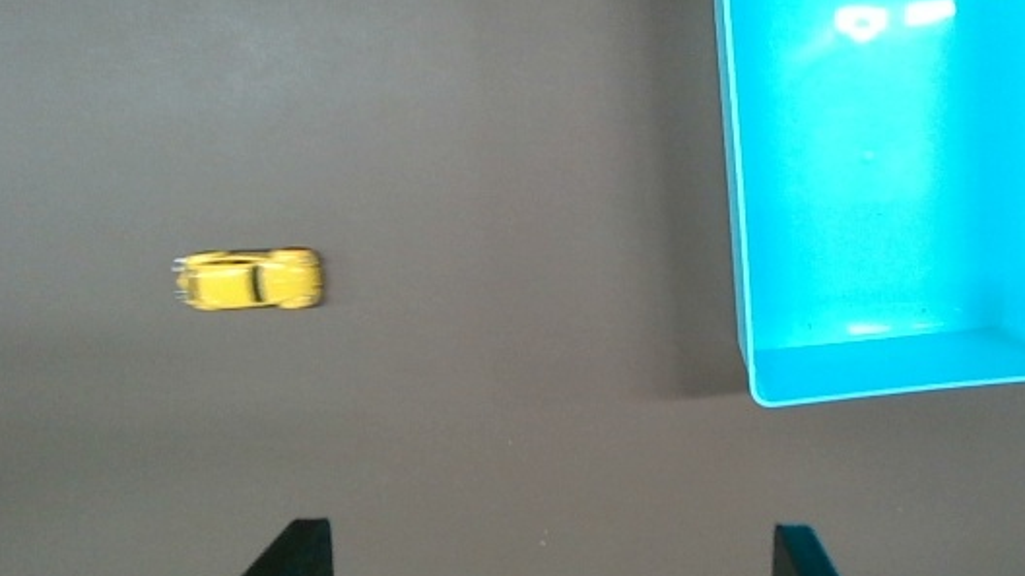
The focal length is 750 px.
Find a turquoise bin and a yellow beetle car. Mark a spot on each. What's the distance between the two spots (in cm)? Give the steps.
Turquoise bin: at (909, 49), depth ≈ 58.2 cm
Yellow beetle car: at (280, 278), depth ≈ 59.4 cm
Difference across the image ≈ 52.6 cm
Depth difference = 59.4 - 58.2 = 1.2 cm
Distance = sqrt(difference across the image^2 + depth difference^2) = sqrt(52.6^2 + 1.2^2) = 52.6 cm
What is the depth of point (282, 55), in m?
0.579
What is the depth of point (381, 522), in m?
0.649
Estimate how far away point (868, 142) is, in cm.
59.5
